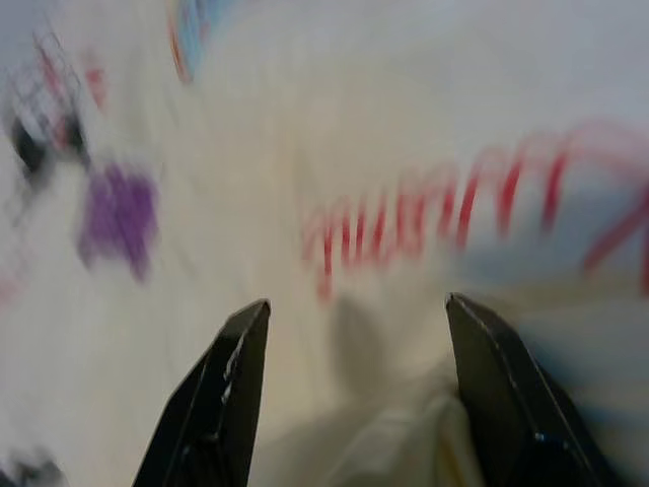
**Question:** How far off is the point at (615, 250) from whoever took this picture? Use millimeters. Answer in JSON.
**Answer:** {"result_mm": 97}

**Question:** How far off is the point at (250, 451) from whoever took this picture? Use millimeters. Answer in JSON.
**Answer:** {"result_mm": 88}

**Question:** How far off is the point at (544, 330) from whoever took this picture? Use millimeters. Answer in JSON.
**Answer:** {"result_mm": 100}

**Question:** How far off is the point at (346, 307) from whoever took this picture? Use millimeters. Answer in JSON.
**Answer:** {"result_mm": 159}

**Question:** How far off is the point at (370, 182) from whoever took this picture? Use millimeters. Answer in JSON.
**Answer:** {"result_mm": 164}

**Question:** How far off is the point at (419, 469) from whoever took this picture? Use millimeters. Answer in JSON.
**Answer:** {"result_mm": 90}

